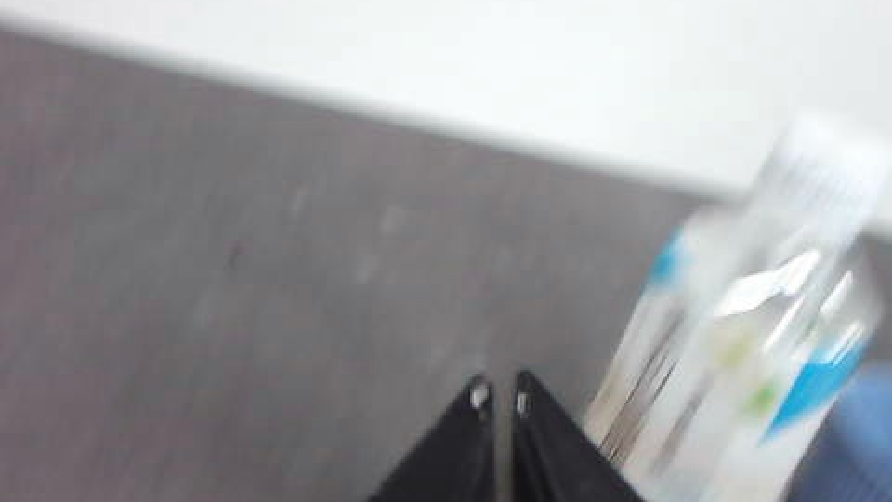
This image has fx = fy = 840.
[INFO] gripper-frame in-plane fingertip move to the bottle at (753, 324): 6.4 cm right and 3.8 cm down.
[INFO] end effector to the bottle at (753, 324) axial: 9.1 cm.
